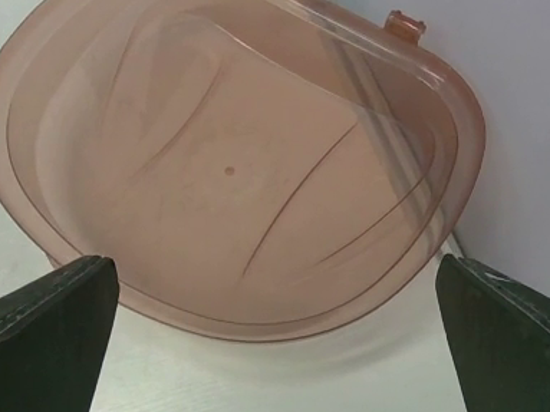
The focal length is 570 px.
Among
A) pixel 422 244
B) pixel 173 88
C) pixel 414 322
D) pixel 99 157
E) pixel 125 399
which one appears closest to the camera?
pixel 422 244

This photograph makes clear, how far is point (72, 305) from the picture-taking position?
12.0 cm

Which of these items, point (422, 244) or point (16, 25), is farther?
point (16, 25)

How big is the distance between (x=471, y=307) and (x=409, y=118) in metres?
0.475

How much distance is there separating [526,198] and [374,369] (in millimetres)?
200

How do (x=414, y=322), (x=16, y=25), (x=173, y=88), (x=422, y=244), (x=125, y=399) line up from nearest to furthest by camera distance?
(x=422, y=244)
(x=125, y=399)
(x=414, y=322)
(x=173, y=88)
(x=16, y=25)

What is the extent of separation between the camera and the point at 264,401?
49.3 centimetres

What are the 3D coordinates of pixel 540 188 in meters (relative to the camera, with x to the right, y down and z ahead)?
(0.218, -0.014, 0.460)

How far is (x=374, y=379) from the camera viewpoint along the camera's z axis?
1.652 ft

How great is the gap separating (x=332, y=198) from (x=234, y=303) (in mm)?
145

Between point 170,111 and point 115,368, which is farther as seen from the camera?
point 170,111

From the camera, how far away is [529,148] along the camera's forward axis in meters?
0.459

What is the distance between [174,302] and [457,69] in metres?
0.340

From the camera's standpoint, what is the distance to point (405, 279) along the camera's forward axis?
0.430m

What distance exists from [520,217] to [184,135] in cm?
34.0

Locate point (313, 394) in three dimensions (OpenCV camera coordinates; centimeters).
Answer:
(3.4, 16.3, 49.7)

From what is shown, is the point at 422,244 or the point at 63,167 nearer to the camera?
the point at 422,244

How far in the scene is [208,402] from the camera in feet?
1.610

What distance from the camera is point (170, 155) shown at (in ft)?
1.930

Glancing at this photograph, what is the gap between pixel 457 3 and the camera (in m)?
0.493

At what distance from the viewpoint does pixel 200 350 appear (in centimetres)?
50.8

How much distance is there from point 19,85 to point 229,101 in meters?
0.212

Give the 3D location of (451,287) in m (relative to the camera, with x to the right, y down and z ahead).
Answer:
(0.044, 0.020, 0.141)
